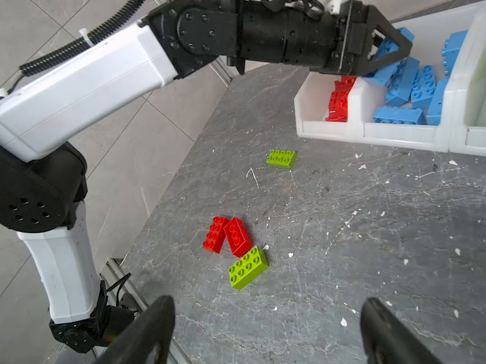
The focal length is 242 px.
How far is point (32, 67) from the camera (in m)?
0.232
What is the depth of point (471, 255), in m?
0.246
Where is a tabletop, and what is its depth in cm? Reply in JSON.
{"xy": [424, 233], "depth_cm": 28.0}
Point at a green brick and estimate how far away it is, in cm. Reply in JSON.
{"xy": [248, 267], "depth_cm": 37.9}
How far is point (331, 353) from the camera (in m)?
0.273
